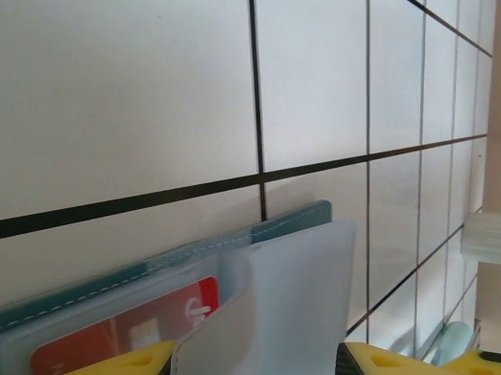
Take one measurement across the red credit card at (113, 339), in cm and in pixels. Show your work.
Physical span ≈ 5.2 cm
Endpoints: (32, 372), (217, 298)
Apparent span = √((217 - 32)² + (372 - 298)²) = 199 px
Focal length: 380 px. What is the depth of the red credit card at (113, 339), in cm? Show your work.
Depth = focal length × physical span / apparent span = 380 × 5.2 / 199 = 9.9 cm
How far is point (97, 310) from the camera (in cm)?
8.9
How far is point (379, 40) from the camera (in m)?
0.22
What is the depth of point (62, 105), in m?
0.09
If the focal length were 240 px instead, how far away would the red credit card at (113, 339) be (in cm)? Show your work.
Depth = focal length × physical span / apparent span = 240 × 5.2 / 199 = 6.3 cm
